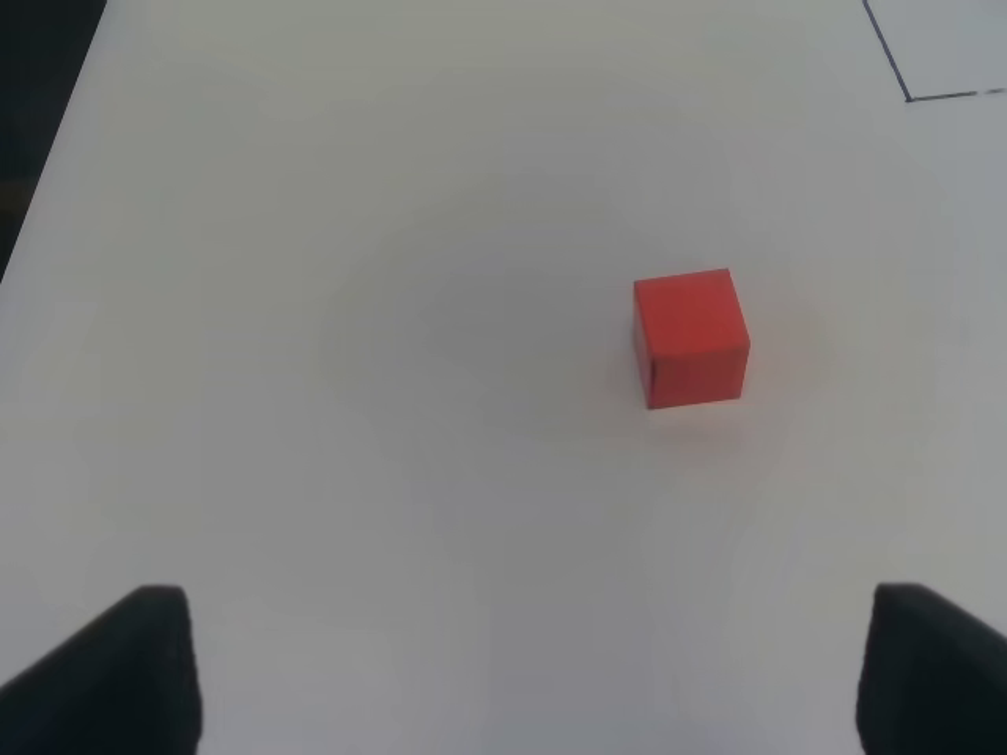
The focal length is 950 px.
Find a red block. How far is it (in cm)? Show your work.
Pixel: (689, 334)
Edges: (683, 276), (700, 402)
Size in the image = √((700 − 683)² + (402 − 276)²) = 127 px
True size ≈ 5.4 cm
Depth = focal length × true size / size in the image = 950 × 5.4 / 127 = 40.4 cm
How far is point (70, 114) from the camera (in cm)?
56.0
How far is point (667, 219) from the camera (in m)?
0.470
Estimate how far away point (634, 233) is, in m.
0.467
